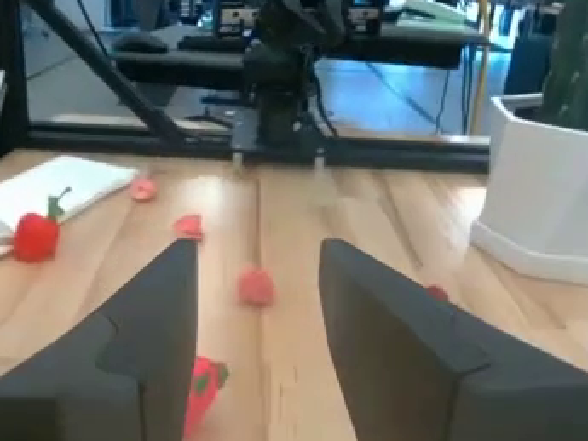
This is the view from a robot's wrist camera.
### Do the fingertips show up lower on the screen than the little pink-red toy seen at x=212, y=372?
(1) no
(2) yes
(1) no

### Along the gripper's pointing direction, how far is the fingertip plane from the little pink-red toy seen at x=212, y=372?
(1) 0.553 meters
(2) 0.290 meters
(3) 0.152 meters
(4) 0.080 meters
(3) 0.152 meters

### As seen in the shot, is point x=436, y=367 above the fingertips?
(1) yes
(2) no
(2) no

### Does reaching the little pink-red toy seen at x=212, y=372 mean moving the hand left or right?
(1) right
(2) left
(2) left

